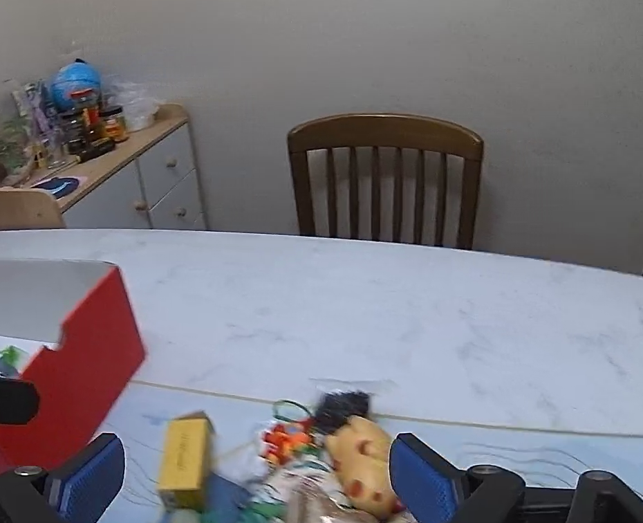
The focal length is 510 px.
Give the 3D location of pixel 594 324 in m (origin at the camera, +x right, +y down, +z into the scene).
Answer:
(0.302, 0.061, 0.511)

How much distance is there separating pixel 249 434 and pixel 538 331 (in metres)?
0.314

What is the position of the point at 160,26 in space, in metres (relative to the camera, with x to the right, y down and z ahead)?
(-0.396, -0.619, 1.199)

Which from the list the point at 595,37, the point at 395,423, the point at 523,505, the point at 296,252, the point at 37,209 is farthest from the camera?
the point at 595,37

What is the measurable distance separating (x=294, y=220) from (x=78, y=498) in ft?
4.404

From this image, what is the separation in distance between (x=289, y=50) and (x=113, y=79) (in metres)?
0.485

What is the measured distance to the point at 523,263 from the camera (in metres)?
0.623

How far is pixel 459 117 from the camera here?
47.27 inches

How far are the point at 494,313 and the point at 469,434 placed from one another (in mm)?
177

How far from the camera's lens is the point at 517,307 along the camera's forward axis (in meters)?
0.545

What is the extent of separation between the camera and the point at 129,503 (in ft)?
1.126

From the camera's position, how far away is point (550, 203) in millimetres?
1252

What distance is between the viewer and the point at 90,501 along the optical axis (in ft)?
0.302

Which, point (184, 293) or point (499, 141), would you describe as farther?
point (499, 141)

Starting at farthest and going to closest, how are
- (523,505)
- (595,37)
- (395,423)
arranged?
1. (595,37)
2. (395,423)
3. (523,505)

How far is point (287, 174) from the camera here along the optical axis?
1358mm

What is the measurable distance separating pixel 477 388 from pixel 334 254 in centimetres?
27.7

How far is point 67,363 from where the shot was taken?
372mm

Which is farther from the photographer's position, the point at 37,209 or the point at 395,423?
the point at 37,209

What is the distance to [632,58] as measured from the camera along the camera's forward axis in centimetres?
102.3

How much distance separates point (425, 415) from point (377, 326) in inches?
5.14

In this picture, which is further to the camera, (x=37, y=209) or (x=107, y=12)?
(x=107, y=12)

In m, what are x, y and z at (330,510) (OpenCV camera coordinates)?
(0.008, 0.148, 0.286)
